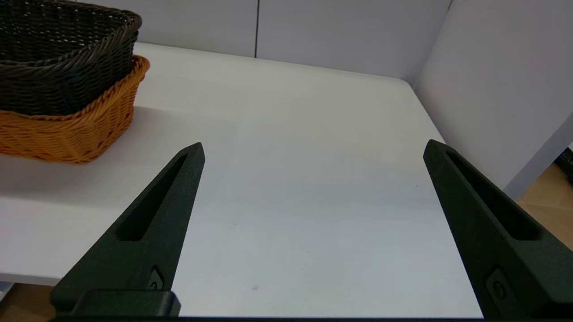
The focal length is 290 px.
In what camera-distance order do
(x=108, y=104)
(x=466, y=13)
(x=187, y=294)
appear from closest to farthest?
1. (x=187, y=294)
2. (x=108, y=104)
3. (x=466, y=13)

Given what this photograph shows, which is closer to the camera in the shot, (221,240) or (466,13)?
(221,240)

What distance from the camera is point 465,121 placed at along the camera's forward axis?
507 mm

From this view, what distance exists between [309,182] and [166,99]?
29.9cm

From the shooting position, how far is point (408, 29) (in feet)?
2.049

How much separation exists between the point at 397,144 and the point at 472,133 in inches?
5.27

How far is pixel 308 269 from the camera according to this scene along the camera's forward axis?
0.281 meters

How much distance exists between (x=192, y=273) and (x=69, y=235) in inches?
5.14

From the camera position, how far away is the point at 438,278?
293mm

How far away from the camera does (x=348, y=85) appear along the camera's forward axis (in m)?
0.638

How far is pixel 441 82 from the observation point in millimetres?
596

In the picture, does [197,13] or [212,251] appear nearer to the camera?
[212,251]

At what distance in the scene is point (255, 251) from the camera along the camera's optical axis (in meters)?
0.289

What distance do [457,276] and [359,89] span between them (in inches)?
17.00

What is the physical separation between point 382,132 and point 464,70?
202mm

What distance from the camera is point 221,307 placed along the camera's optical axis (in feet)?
0.810

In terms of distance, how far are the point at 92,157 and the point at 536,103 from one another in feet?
1.888

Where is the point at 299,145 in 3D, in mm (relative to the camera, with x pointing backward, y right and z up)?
(-446, 19, 27)

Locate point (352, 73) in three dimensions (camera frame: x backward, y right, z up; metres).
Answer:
(-0.692, 0.156, 0.216)

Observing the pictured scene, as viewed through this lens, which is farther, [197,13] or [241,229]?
[197,13]

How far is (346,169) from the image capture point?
0.408 m

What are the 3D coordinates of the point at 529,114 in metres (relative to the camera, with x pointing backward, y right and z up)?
(-0.380, 0.322, 0.065)

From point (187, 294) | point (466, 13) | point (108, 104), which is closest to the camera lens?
point (187, 294)
